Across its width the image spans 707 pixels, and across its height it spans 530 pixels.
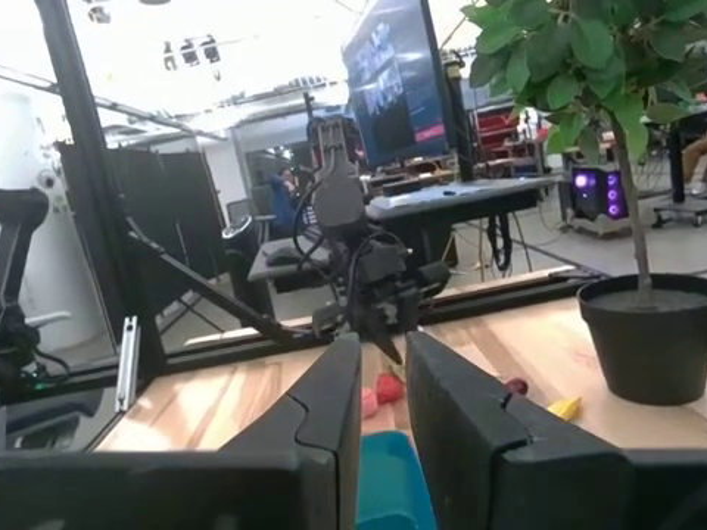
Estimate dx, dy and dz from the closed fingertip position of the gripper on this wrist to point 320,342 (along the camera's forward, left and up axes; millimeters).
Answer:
(652, 60, -104)

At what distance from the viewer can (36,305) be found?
3.50 meters

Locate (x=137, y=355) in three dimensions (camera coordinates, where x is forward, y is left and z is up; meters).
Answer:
(0.720, 0.332, -0.139)

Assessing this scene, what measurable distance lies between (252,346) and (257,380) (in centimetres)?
10.1

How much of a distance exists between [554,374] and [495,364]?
7.2 cm

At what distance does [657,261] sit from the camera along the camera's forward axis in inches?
137.39

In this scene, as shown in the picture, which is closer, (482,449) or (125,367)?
(482,449)

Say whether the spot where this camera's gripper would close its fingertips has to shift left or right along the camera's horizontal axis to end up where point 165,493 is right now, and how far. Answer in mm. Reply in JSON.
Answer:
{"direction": "left", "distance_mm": 21}

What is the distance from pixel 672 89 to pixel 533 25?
115 millimetres

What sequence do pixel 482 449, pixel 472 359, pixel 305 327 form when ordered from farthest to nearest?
pixel 305 327
pixel 472 359
pixel 482 449

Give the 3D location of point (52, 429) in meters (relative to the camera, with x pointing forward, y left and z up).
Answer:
(1.552, 1.011, -0.551)

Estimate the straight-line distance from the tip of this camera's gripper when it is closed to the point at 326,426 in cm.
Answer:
4.7

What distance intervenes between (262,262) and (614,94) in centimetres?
96.1

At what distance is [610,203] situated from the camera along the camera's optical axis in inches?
165.02

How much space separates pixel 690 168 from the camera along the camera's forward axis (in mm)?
4293

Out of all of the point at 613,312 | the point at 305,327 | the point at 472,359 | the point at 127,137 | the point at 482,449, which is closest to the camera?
the point at 482,449

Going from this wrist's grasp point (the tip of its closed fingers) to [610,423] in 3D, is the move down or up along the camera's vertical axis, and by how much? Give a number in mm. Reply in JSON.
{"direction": "down", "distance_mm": 124}

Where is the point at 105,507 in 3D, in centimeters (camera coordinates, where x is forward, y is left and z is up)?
(3.5, 1.9, -1.8)

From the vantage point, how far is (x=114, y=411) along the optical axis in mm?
660

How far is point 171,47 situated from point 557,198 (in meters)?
4.13

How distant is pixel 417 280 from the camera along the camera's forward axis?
61.6 cm

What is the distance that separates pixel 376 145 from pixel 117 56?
3711mm

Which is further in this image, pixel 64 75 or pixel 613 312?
pixel 64 75

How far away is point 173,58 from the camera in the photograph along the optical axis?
4.18m

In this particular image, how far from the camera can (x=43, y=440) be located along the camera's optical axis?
5.099ft

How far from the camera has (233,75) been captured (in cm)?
430.9

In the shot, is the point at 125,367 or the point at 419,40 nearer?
the point at 125,367
